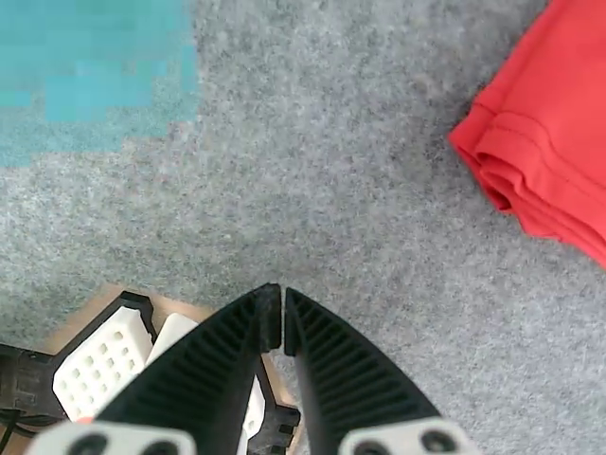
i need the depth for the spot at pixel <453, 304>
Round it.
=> That's 0.23 m.
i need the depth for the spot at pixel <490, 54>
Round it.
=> That's 0.18 m.
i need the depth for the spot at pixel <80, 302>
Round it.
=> That's 0.22 m.
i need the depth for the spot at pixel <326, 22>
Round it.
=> That's 0.18 m.
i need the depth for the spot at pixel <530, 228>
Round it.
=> That's 0.19 m.
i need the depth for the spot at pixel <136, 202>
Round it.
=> That's 0.20 m.
